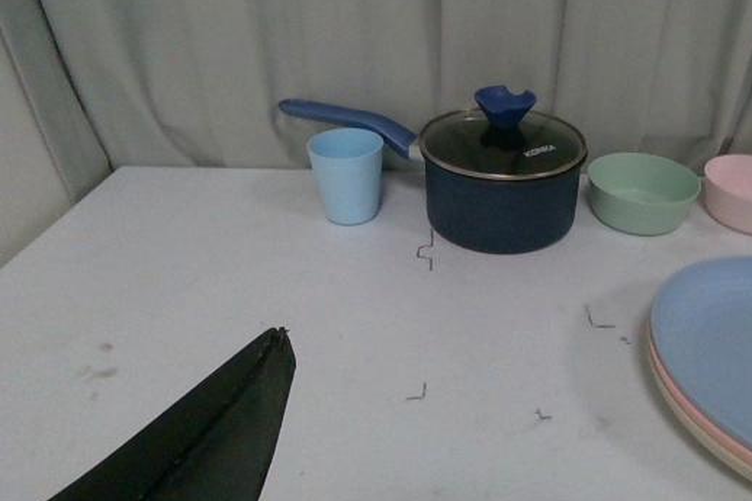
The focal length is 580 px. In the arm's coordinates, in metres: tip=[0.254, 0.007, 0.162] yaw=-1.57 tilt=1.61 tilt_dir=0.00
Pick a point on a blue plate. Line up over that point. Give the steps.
Blue plate: pixel (717, 311)
Where the gripper would land: below the picture
Offset right in the picture ≈ 0.211 m
Offset up in the picture ≈ 0.303 m
Picture right, in the arm's axes = (cos(yaw), sin(yaw)) = (cos(-1.57), sin(-1.57)) = (0.001, -1.000)
Picture up, in the arm's axes = (-sin(yaw), cos(yaw)) = (1.000, 0.001)
Move = offset right × picture right + offset up × picture up = 0.211 × (0.001, -1.000) + 0.303 × (1.000, 0.001) = (0.303, -0.211) m
Goal = tip + move = (0.254, 0.007) + (0.303, -0.211) = (0.557, -0.204) m
Distance to move = √(0.303² + (-0.211)²) = 0.369 m
Lined up before the move (within 0.02 m)? 0.369 ≥ 0.02, so no
